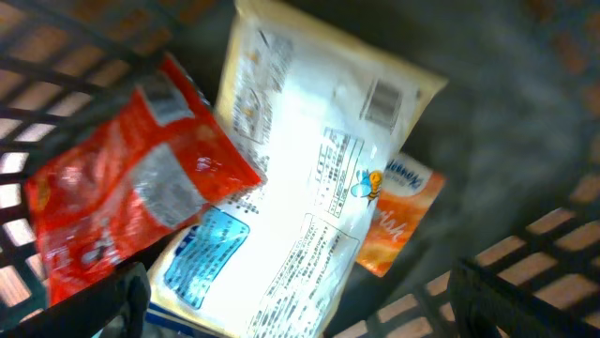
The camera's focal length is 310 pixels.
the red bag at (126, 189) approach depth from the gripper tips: 8.7 centimetres
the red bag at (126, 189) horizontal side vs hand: left
